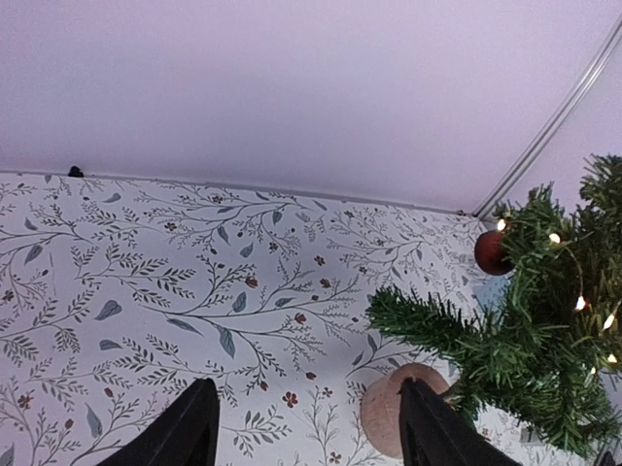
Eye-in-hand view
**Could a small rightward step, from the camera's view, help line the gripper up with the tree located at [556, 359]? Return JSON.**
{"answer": "yes"}

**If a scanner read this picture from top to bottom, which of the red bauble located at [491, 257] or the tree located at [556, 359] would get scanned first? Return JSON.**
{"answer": "the red bauble"}

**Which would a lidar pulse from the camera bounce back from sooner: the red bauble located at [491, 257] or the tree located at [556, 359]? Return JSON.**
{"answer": "the tree"}

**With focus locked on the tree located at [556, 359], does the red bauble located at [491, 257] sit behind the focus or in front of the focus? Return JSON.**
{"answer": "behind the focus"}

